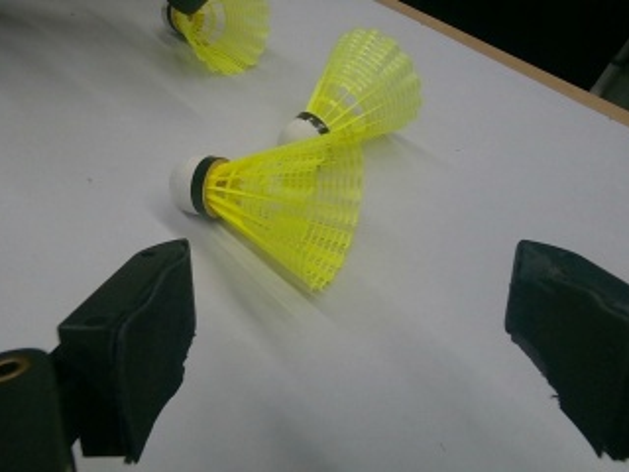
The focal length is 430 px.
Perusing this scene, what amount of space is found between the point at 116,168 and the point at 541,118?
30.7cm

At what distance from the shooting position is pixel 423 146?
0.27m

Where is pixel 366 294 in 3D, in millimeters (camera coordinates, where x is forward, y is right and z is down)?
(182, 22, 25)

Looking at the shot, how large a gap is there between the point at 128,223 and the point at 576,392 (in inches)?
6.77

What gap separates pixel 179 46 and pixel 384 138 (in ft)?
0.55

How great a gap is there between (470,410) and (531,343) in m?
0.08

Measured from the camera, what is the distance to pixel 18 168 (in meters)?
0.20

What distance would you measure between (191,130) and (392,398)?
0.18 metres

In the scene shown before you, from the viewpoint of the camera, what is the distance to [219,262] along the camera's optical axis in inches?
7.08

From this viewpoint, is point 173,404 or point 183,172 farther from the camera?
point 183,172

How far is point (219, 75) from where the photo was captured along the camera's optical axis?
0.29m

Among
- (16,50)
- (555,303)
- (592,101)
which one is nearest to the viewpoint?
(555,303)

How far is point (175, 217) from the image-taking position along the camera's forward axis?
7.60 inches

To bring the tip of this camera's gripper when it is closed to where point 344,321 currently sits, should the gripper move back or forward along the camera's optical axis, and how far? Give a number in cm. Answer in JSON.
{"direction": "forward", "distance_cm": 5.8}

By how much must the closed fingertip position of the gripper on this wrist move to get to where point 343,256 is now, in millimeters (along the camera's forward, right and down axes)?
(75, 4, 3)

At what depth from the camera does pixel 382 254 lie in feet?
0.66

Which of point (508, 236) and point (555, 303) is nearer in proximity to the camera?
point (555, 303)

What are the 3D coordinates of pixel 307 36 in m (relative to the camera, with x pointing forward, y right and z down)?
(0.363, -0.006, -0.170)

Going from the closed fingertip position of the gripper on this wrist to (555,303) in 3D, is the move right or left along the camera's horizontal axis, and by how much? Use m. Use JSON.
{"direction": "right", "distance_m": 0.036}

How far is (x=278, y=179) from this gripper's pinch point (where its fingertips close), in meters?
0.06

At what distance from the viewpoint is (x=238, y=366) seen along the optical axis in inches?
5.88

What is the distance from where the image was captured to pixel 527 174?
273mm

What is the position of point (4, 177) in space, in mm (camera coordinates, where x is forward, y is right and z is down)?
(191, -140, -26)

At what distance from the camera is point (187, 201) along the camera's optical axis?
0.599 feet

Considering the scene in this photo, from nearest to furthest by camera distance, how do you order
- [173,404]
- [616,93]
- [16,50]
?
1. [173,404]
2. [16,50]
3. [616,93]

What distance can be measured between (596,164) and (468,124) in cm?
9.3

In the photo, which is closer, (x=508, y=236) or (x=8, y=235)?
(x=8, y=235)
